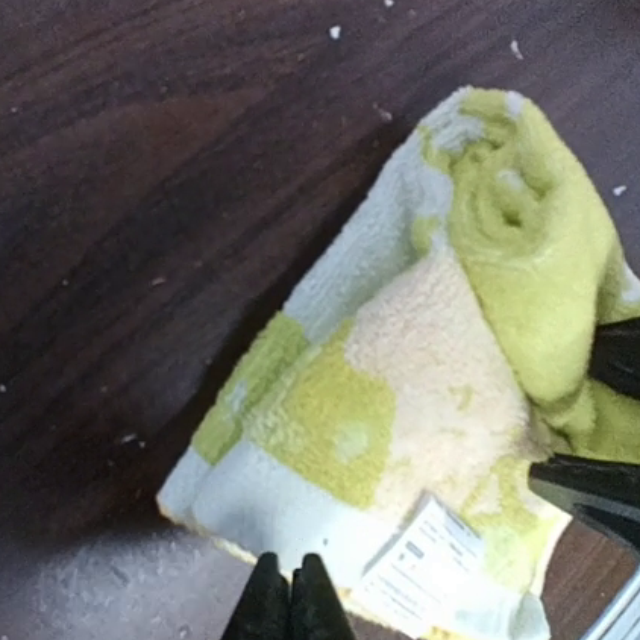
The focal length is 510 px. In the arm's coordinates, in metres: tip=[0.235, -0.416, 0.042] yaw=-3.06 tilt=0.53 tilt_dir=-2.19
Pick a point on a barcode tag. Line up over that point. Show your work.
Barcode tag: at (414, 587)
Spot straight below the gripper: (248, 519)
Gap right in the picture ~ 0.038 m
Gap up in the picture ~ -0.020 m
Picture right, in the arm's axes = (cos(yaw), sin(yaw)) = (cos(-3.06), sin(-3.06)) = (-0.997, -0.082)
Picture up, in the arm's axes = (-sin(yaw), cos(yaw)) = (0.082, -0.997)
Move = gap right * picture right + gap up * picture up = 0.038 * (-0.997, -0.082) + (-0.020) * (0.082, -0.997) = (-0.040, 0.017) m
Target = tip + move = (0.235, -0.416) + (-0.040, 0.017) = (0.195, -0.399) m
Length of the move = sqrt((-0.040)**2 + 0.017**2) = 0.043 m
Lined up already (within 0.02 m)? 0.043 >= 0.02, so no
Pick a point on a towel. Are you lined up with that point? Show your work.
Towel: at (417, 370)
Spot straight below the gripper: (248, 519)
Gap right in the picture ~ 0.029 m
Gap up in the picture ~ 0.040 m
Picture right, in the arm's axes = (cos(yaw), sin(yaw)) = (cos(-3.06), sin(-3.06)) = (-0.997, -0.082)
Picture up, in the arm's axes = (-sin(yaw), cos(yaw)) = (0.082, -0.997)
Move = gap right * picture right + gap up * picture up = 0.029 * (-0.997, -0.082) + 0.040 * (0.082, -0.997) = (-0.026, -0.042) m
Target = tip + move = (0.235, -0.416) + (-0.026, -0.042) = (0.209, -0.458) m
Length of the move = sqrt((-0.026)**2 + (-0.042)**2) = 0.049 m
Lined up (within 0.02 m)? 0.049 >= 0.02, so no
